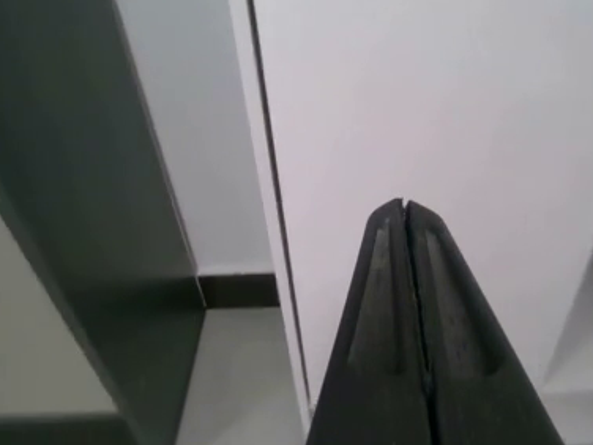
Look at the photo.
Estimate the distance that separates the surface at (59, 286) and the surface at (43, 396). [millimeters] Approximately 162 mm
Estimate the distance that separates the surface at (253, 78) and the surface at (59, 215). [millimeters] Approximately 226 mm
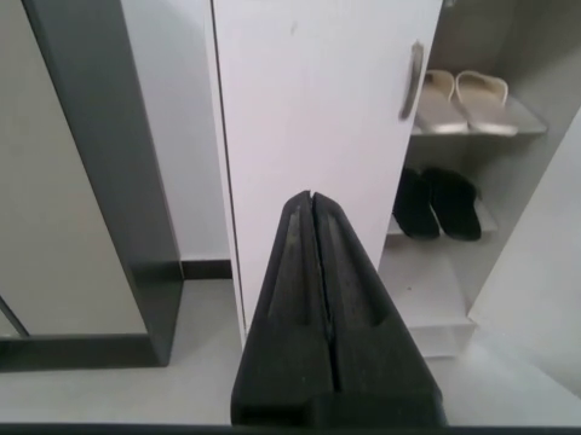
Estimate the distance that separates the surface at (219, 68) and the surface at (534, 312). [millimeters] Approximately 647 mm
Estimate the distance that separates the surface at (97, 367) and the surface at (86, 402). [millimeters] Approximately 74 mm
